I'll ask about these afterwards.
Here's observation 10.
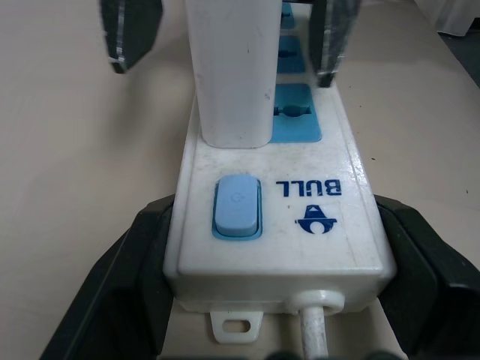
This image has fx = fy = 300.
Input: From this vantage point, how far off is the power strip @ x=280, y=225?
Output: The power strip @ x=280, y=225 appears at a camera distance of 7.8 cm.
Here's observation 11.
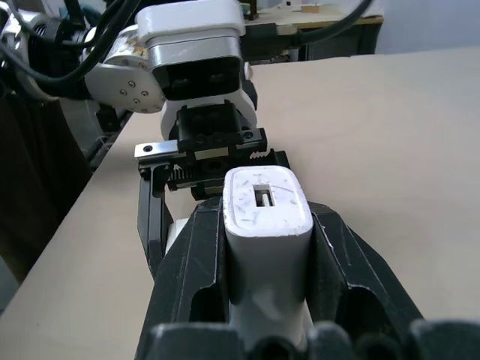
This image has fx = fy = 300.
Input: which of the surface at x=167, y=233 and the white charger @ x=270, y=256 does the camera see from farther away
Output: Comparing the surface at x=167, y=233 with the white charger @ x=270, y=256, the object at greater depth is the surface at x=167, y=233.
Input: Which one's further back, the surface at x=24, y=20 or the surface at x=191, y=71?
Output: Between the surface at x=191, y=71 and the surface at x=24, y=20, the one that lies farther from the camera is the surface at x=24, y=20.
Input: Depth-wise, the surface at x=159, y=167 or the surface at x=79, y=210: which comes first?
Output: Comparing the surface at x=159, y=167 with the surface at x=79, y=210, the nearer to the camera is the surface at x=159, y=167.
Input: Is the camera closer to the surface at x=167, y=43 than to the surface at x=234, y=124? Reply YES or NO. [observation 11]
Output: YES
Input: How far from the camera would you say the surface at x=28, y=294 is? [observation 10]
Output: The estimated depth of the surface at x=28, y=294 from the camera is 9.8 cm.
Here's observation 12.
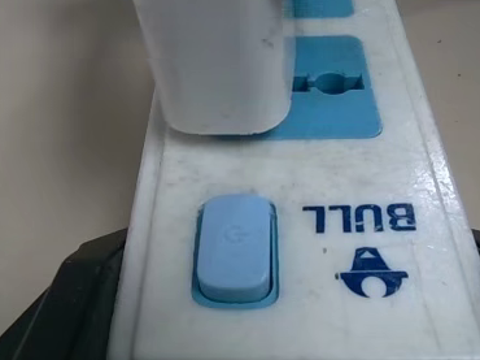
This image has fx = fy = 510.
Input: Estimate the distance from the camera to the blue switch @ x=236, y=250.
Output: The distance from the camera to the blue switch @ x=236, y=250 is 7.7 cm.
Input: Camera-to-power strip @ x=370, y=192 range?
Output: From the lens, the power strip @ x=370, y=192 is about 8.7 cm away.
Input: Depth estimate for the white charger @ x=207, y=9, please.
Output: The depth of the white charger @ x=207, y=9 is 7.1 cm.
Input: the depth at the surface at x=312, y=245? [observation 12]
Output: The surface at x=312, y=245 has a depth from the camera of 8.1 cm.
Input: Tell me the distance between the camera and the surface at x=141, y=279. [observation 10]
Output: The surface at x=141, y=279 lies at roughly 6.1 cm from the camera.
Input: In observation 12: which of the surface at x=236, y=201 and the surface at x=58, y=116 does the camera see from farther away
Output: Of the two, the surface at x=236, y=201 and the surface at x=58, y=116, the farther is the surface at x=58, y=116.
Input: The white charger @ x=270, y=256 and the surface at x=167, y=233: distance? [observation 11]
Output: A string stretched from the white charger @ x=270, y=256 to the surface at x=167, y=233 would measure 8.2 cm.
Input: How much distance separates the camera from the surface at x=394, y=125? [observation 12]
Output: The distance from the camera to the surface at x=394, y=125 comes out to 9.8 cm.
